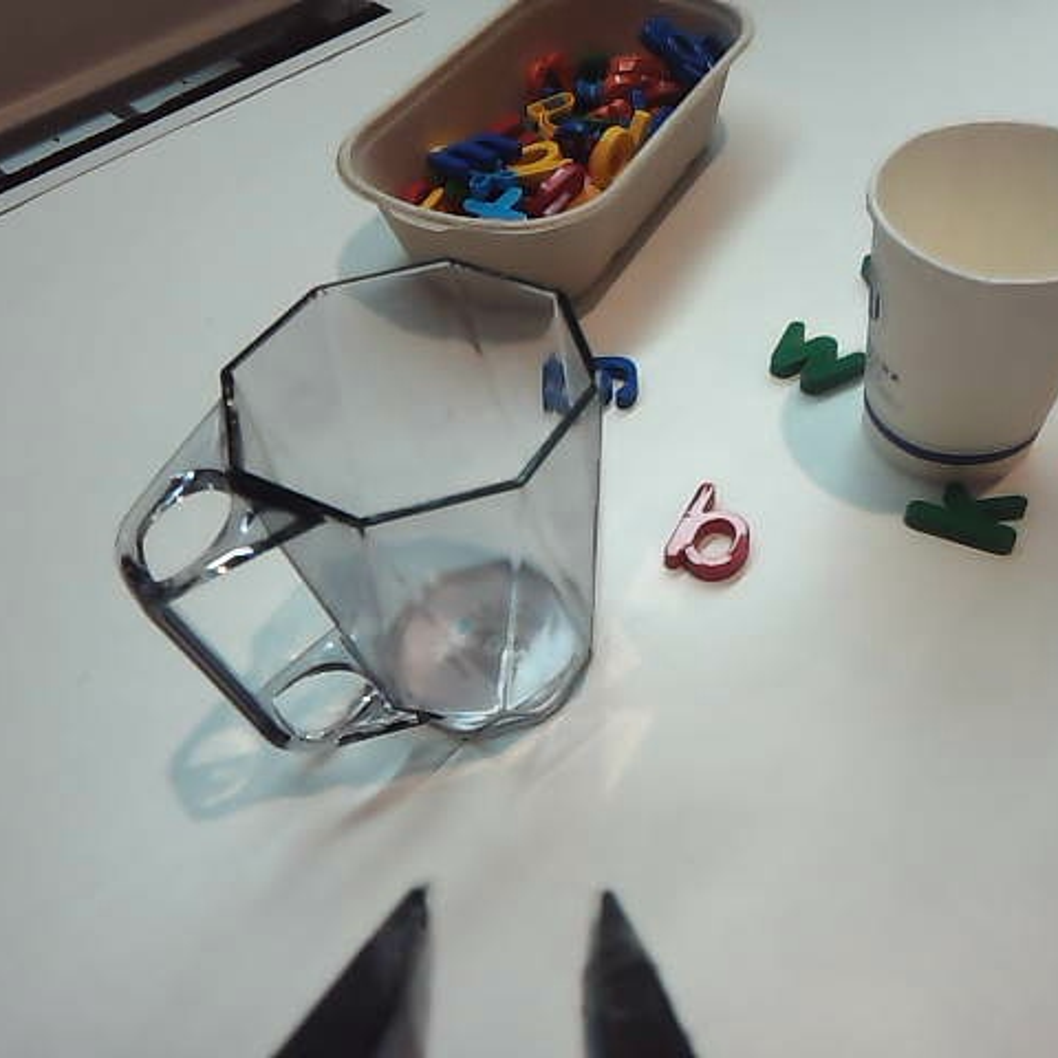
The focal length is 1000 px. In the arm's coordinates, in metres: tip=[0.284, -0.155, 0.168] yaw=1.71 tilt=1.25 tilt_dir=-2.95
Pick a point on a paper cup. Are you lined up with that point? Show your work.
Paper cup: at (995, 289)
Where the gripper would land if it went straight down: below the image
Error right in the image ≈ 0.094 m
Error up in the image ≈ 0.176 m
Image right, in the arm's axes = (cos(yaw), sin(yaw)) = (cos(1.71), sin(1.71)) = (-0.139, 0.990)
Image up, in the arm's axes = (-sin(yaw), cos(yaw)) = (-0.990, -0.139)
Move = error right × image right + error up × image up = 0.094 × (-0.139, 0.990) + 0.176 × (-0.990, -0.139) = (-0.187, 0.069) m
Target = tip + move = (0.284, -0.155) + (-0.187, 0.069) = (0.097, -0.086) m
Distance to move = √((-0.187)² + 0.069²) = 0.199 m
Lined up (within 0.02 m)? 0.199 ≥ 0.02, so no
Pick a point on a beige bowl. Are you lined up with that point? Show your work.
Beige bowl: at (609, 232)
Where the gripper would land if it went straight down: below the image
Error right in the image ≈ -0.009 m
Error up in the image ≈ 0.289 m
Image right, in the arm's axes = (cos(yaw), sin(yaw)) = (cos(1.71), sin(1.71)) = (-0.139, 0.990)
Image up, in the arm's axes = (-sin(yaw), cos(yaw)) = (-0.990, -0.139)
Move = error right × image right + error up × image up = -0.009 × (-0.139, 0.990) + 0.289 × (-0.990, -0.139) = (-0.285, -0.049) m
Target = tip + move = (0.284, -0.155) + (-0.285, -0.049) = (-0.001, -0.204) m
Distance to move = √((-0.285)² + (-0.049)²) = 0.289 m
Lined up (within 0.02 m)? 0.289 ≥ 0.02, so no
